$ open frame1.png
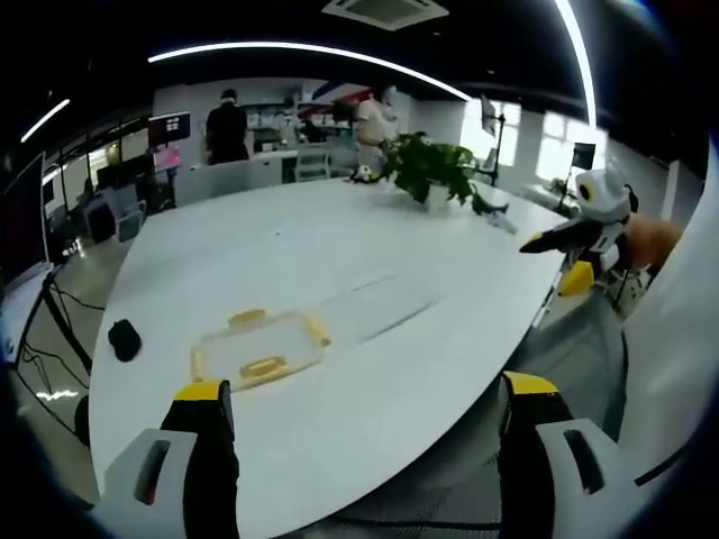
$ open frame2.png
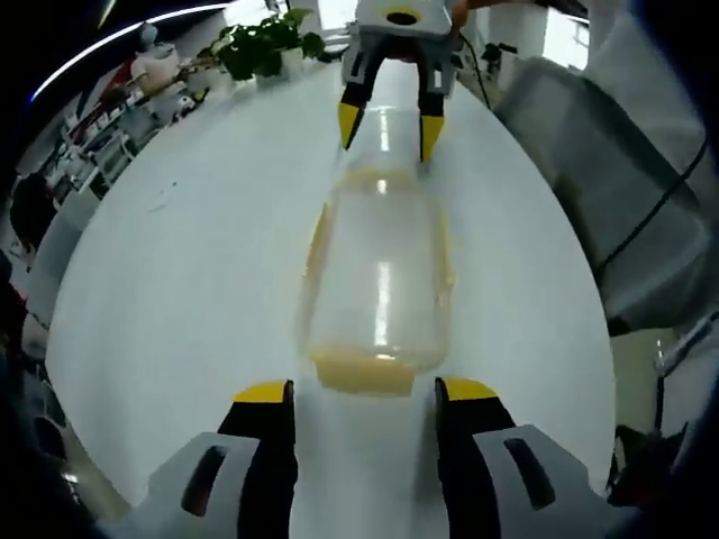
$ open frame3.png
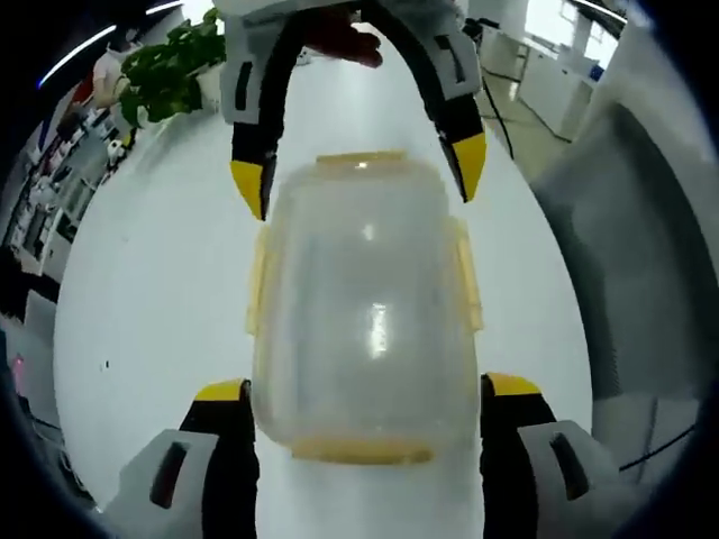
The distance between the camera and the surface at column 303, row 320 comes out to 17.5 cm.
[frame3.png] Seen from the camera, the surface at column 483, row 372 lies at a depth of 15.4 cm.
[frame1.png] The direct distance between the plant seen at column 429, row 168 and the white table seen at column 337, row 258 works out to 49.4 cm.
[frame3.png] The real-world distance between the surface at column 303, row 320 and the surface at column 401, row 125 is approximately 27.5 cm.
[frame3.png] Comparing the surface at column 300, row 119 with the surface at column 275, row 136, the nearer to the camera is the surface at column 275, row 136.
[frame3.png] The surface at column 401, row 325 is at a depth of 17.1 cm.
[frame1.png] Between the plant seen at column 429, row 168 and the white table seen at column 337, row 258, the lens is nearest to the white table.
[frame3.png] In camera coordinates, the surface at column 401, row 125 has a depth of 27.9 cm.
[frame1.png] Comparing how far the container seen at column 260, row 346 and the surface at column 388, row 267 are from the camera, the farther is the surface at column 388, row 267.
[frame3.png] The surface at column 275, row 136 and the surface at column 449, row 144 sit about 9.0 cm from each other.
